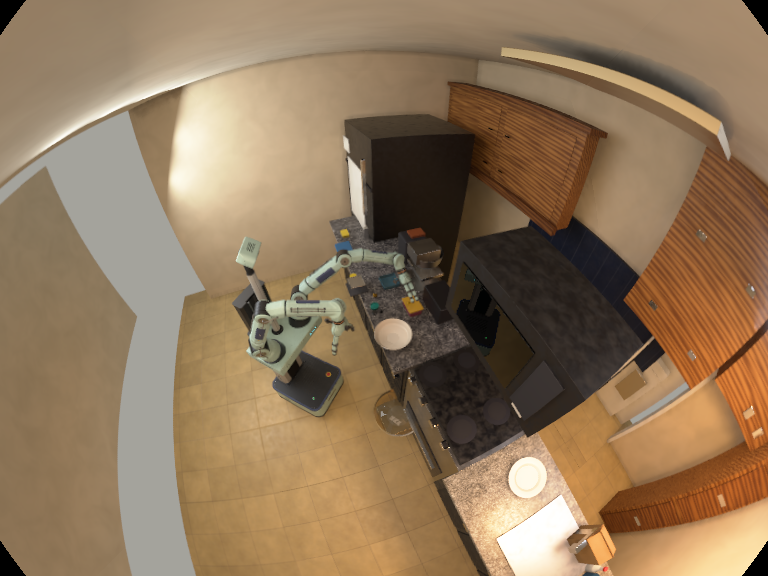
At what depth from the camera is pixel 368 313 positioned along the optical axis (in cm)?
207.9

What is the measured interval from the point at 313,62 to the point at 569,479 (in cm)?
467.0

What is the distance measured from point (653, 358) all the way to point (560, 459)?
50.95 inches

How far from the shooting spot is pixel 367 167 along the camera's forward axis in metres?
2.211

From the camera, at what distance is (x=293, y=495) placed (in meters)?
1.835

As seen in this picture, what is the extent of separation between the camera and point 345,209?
10.810 ft

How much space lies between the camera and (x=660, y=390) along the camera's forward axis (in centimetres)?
156.9

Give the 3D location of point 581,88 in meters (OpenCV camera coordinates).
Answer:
(1.636, -1.652, 1.449)

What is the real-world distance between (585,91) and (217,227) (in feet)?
12.914

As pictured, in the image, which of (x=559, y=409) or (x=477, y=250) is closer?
(x=559, y=409)

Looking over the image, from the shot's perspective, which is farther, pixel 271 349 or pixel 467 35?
pixel 271 349

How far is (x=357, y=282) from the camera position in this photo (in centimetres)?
220.1

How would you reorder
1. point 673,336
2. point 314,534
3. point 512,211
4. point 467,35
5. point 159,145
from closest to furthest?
point 467,35 → point 673,336 → point 314,534 → point 159,145 → point 512,211

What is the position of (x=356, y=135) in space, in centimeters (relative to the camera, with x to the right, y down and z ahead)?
(-25.0, -138.7, 225.1)

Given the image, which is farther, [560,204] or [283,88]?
[283,88]

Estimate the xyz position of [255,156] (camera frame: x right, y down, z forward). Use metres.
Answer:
(-1.323, -1.354, 2.420)

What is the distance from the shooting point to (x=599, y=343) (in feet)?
2.395

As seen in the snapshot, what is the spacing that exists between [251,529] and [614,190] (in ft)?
13.613

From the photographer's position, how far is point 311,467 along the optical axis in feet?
6.667

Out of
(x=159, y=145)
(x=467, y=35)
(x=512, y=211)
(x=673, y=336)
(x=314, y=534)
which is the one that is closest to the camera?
(x=467, y=35)

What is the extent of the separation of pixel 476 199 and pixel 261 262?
116.83 inches

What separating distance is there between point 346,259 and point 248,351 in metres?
0.923

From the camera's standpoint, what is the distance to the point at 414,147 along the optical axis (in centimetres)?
209.6
